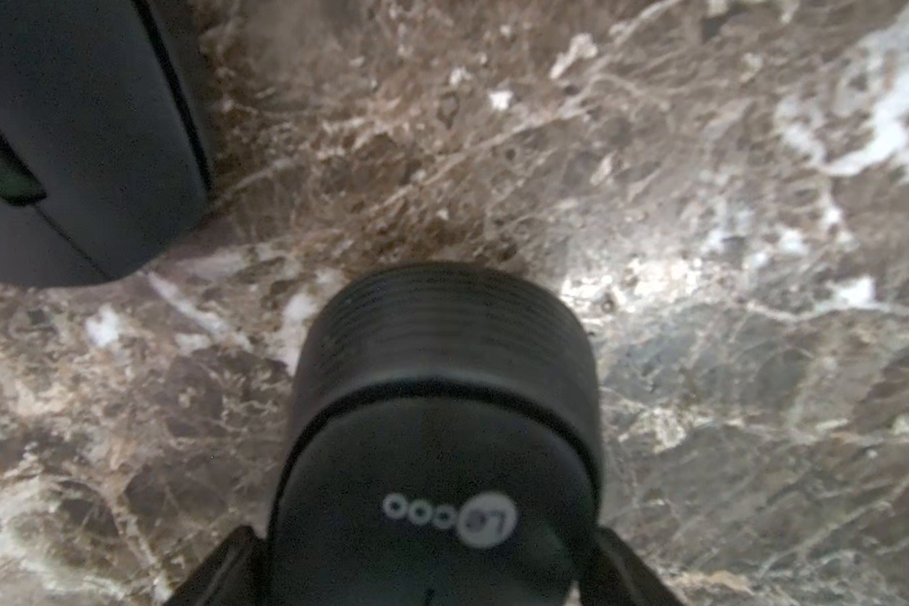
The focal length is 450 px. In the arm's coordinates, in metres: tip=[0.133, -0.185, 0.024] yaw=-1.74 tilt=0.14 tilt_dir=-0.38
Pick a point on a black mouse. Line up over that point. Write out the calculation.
Black mouse: pixel (1, 79)
Spot straight below the gripper: (420, 493)
Error right in the picture ≈ -0.054 m
Error up in the picture ≈ 0.084 m
Picture right, in the arm's axes = (cos(yaw), sin(yaw)) = (cos(-1.74), sin(-1.74)) = (-0.168, -0.986)
Picture up, in the arm's axes = (-sin(yaw), cos(yaw)) = (0.986, -0.168)
Move = error right × picture right + error up × picture up = -0.054 × (-0.168, -0.986) + 0.084 × (0.986, -0.168) = (0.092, 0.039) m
New position = tip + move = (0.133, -0.185) + (0.092, 0.039) = (0.225, -0.146) m
Length of the move = √(0.092² + 0.039²) = 0.100 m
Lined up already (within 0.02 m)? 0.100 ≥ 0.02, so no
